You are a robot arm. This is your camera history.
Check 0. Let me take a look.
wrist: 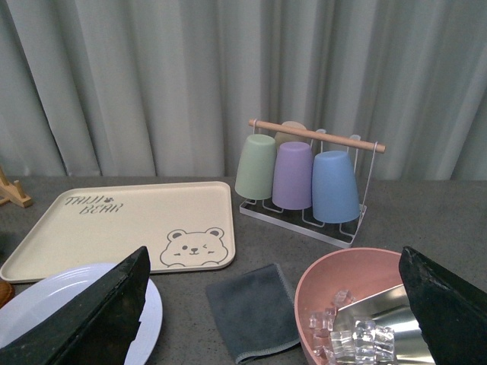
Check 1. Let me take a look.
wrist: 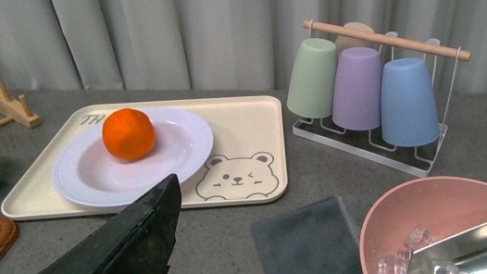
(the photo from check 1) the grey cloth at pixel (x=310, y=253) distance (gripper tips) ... 35.2 centimeters.
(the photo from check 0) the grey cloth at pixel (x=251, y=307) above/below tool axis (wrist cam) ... 29.1 centimeters down.
